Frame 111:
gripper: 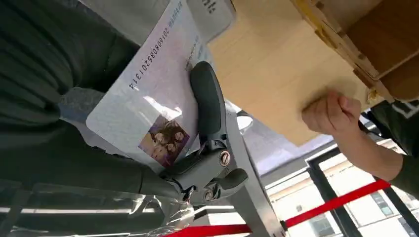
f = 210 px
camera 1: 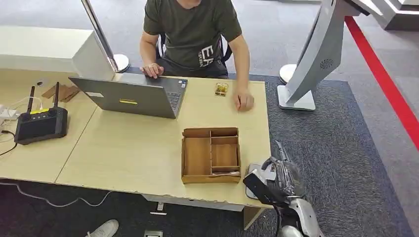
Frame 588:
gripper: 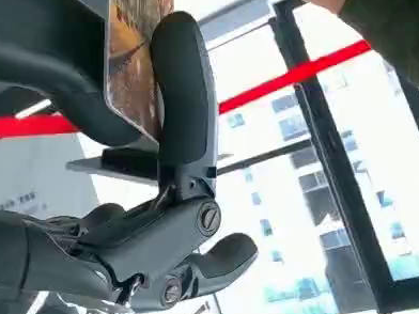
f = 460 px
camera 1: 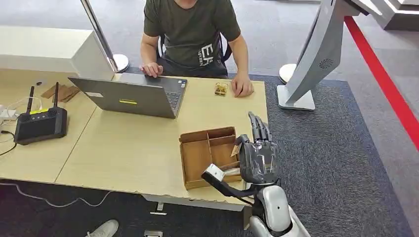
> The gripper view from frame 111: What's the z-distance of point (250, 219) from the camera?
1.127m
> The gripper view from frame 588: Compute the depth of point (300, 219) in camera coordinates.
3.848m
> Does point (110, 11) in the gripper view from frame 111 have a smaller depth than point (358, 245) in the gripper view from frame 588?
Yes
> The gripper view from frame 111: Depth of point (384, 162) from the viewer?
0.603m
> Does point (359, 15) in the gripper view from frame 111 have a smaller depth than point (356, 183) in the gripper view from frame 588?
Yes
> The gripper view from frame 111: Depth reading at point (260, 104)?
0.366m
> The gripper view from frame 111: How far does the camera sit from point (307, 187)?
3.478m
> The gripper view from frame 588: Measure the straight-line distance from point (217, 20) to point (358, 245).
2.096m
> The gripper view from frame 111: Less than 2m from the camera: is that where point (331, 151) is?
No
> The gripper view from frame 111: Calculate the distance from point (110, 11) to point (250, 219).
1.180m
